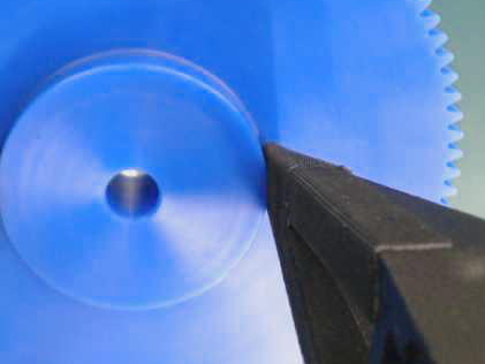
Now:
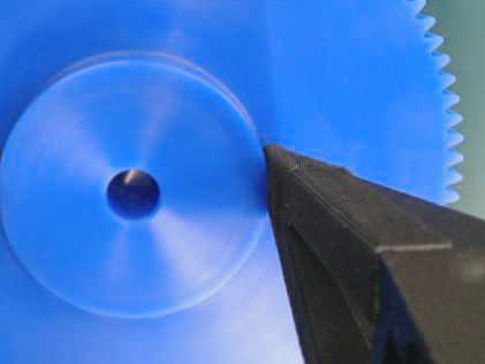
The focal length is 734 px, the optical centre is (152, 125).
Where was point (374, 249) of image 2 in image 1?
on the gripper
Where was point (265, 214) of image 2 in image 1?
moved
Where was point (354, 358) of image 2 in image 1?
on the gripper
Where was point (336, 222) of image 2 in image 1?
on the gripper
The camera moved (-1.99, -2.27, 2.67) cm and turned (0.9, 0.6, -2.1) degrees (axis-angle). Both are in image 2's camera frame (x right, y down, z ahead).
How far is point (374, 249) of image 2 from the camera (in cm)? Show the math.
In image 1: it moves with the camera, so can't triangulate
Estimated depth ≈ 9.8 cm
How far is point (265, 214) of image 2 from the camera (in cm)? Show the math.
In image 1: it moved, so can't triangulate
Estimated depth ≈ 16.1 cm
